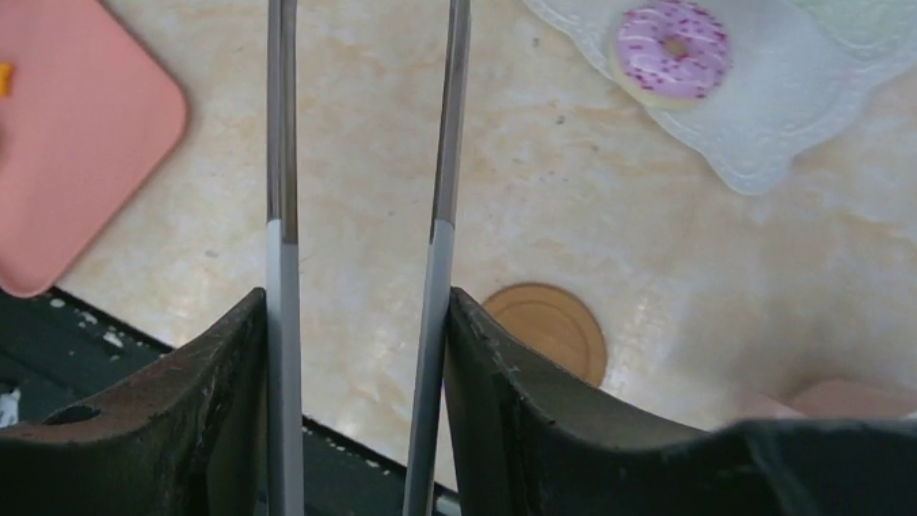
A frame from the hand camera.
Suppose a hand presses on the camera-view right side of the pink sprinkled donut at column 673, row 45 and shoves it sideways; will the pink sprinkled donut go away from the gripper or toward the gripper? Return JSON.
=> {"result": "toward the gripper"}
Suppose the pink tray at column 90, row 117 gets flicked horizontally so it leaves the picture as soon as possible. Does it go left or right? Return JSON.
=> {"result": "left"}
In a left-right flipped copy of this image, is the pink sprinkled donut to the left or right of the gripper? Return JSON.
=> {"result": "left"}
Rotating the image by a half turn, which half holds the pink tray at column 90, row 117, right or left? Return JSON.
=> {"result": "right"}
